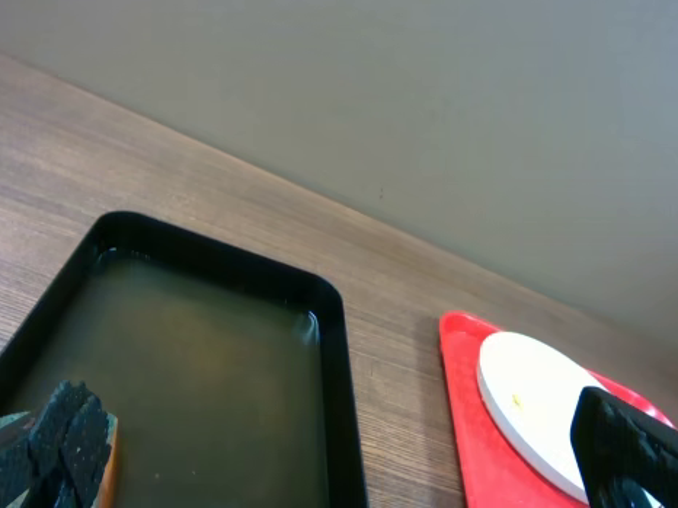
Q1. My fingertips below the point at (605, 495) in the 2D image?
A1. no

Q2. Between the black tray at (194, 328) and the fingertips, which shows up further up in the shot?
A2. the black tray at (194, 328)

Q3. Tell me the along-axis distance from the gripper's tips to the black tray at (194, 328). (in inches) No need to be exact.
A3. 8

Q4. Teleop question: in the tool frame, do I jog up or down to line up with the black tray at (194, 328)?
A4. down

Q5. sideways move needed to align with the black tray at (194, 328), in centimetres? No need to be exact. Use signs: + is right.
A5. -10

